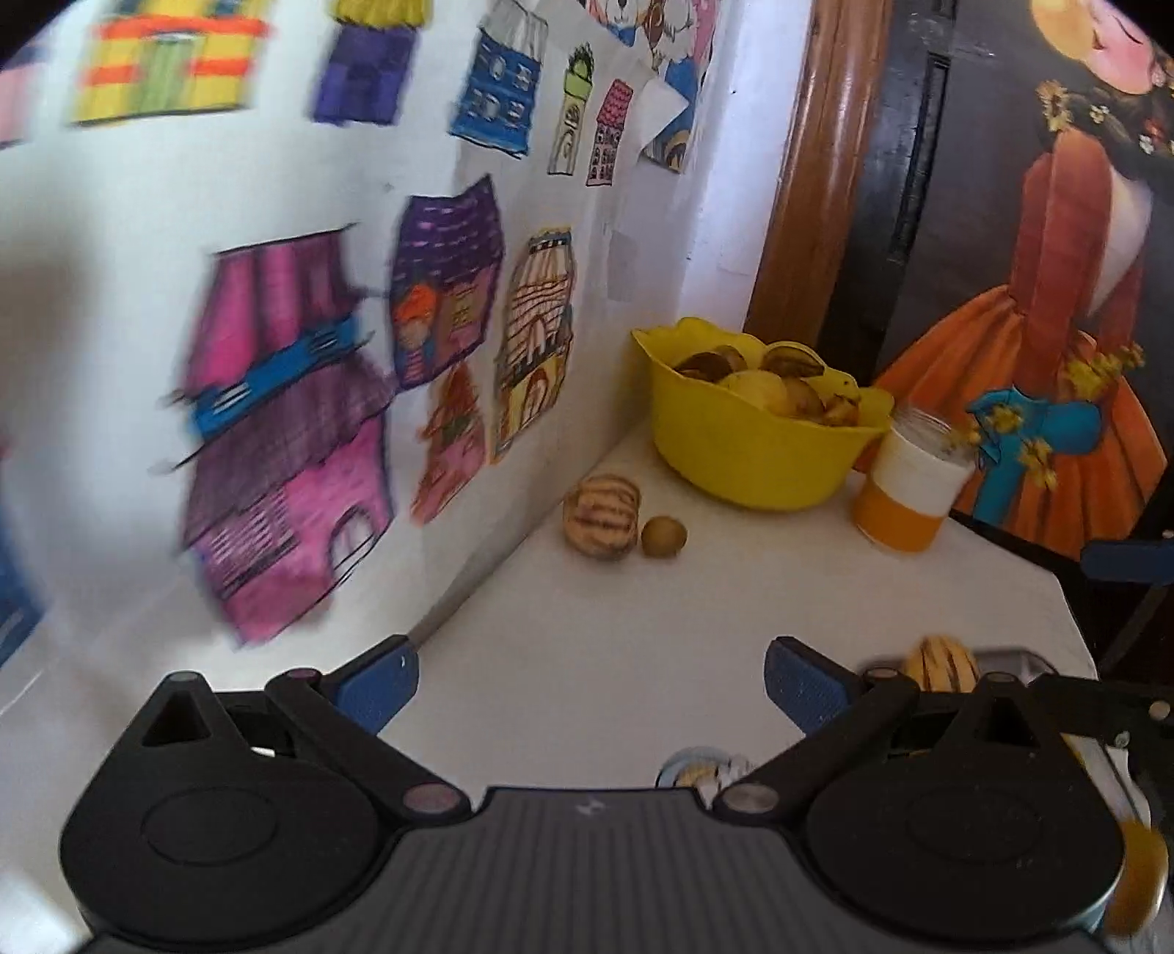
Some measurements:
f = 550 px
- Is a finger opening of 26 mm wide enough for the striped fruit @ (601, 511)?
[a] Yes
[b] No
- b
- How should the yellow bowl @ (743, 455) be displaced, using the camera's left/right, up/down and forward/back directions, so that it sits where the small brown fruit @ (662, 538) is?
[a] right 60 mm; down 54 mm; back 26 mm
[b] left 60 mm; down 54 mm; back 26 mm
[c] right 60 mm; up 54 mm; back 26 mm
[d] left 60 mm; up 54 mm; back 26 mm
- b
